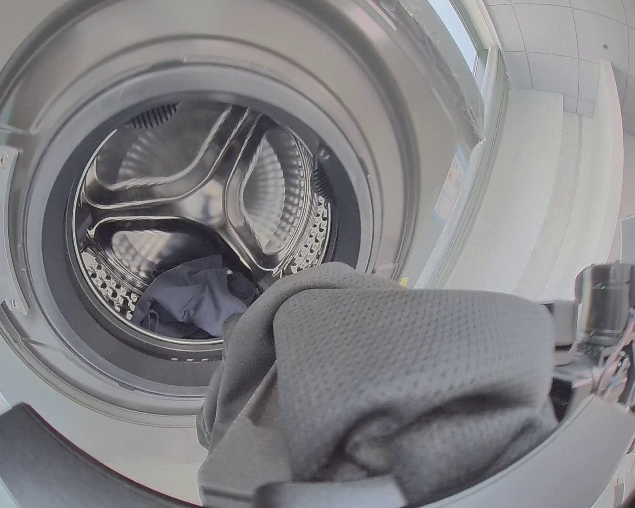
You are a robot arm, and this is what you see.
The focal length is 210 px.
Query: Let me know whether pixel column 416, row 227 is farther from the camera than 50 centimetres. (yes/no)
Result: no
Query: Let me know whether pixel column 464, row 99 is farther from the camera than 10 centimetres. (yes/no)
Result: yes
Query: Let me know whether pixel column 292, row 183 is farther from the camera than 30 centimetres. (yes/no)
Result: yes
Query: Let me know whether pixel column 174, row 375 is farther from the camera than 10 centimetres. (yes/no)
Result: yes
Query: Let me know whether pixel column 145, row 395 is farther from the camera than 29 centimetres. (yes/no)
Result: no
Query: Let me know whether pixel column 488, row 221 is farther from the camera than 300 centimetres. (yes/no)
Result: no
